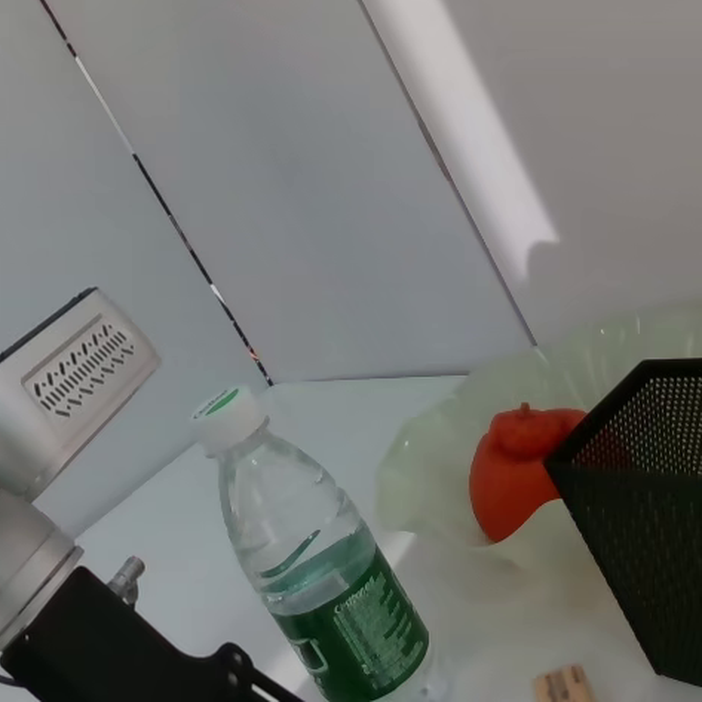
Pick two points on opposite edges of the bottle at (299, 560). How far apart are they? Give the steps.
Real size ≈ 5.9 cm
Edge pixels: (253, 587), (365, 522)
Apparent size = √((365 - 253)² + (587 - 522)²) = 129 px
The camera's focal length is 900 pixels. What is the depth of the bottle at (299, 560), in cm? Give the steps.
Distance from the camera = focal length × real size / apparent size = 900 × 5.9 / 129 = 41.2 cm
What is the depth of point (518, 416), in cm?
49.5
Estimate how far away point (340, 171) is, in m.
0.735
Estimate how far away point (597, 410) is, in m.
0.360
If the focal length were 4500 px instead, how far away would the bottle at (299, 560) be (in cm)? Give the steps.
Distance from the camera = focal length × real size / apparent size = 4500 × 5.9 / 129 = 205.8 cm
